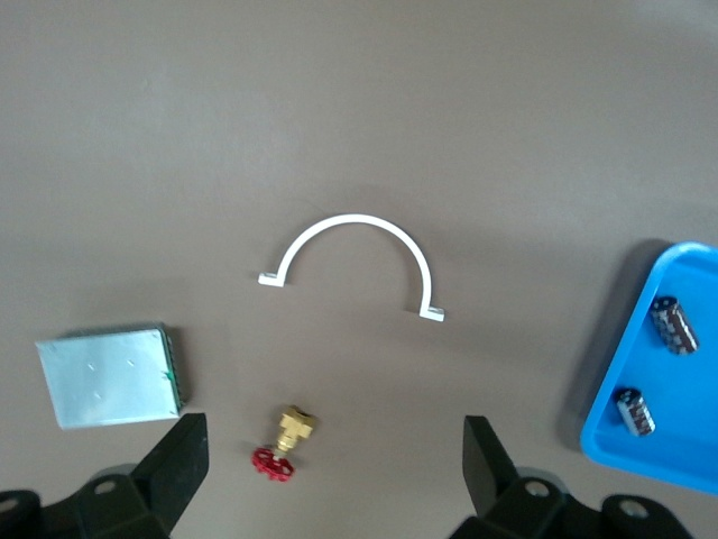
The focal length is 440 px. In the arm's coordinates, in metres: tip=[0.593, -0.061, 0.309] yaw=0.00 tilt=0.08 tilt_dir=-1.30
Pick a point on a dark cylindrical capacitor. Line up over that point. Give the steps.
Dark cylindrical capacitor: at (671, 322)
Spot straight below the gripper: (347, 284)
Gap right in the image ~ 0.344 m
Gap up in the image ~ -0.043 m
Image right, in the arm's axes = (cos(yaw), sin(yaw)) = (cos(0.00), sin(0.00)) = (1.000, 0.000)
Image up, in the arm's axes = (-sin(yaw), cos(yaw)) = (0.000, 1.000)
Move = gap right * image right + gap up * image up = 0.344 * (1.000, 0.000) + (-0.043) * (0.000, 1.000) = (0.344, -0.043) m
New position = tip + move = (0.593, -0.061) + (0.344, -0.043) = (0.937, -0.104) m
Length of the move = sqrt(0.344**2 + (-0.043)**2) = 0.347 m
Lined up before moving (within 0.02 m)? 0.347 >= 0.02, so no
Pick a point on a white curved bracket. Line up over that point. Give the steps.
White curved bracket: at (273, 280)
Spot straight below the gripper: (347, 284)
Gap right in the image ~ -0.076 m
Gap up in the image ~ 0.011 m
Image right, in the arm's axes = (cos(yaw), sin(yaw)) = (cos(0.00), sin(0.00)) = (1.000, 0.000)
Image up, in the arm's axes = (-sin(yaw), cos(yaw)) = (0.000, 1.000)
Move = gap right * image right + gap up * image up = -0.076 * (1.000, 0.000) + 0.011 * (0.000, 1.000) = (-0.076, 0.011) m
New position = tip + move = (0.593, -0.061) + (-0.076, 0.011) = (0.517, -0.050) m
Length of the move = sqrt((-0.076)**2 + 0.011**2) = 0.077 m
Lined up before moving (within 0.02 m)? 0.077 >= 0.02, so no
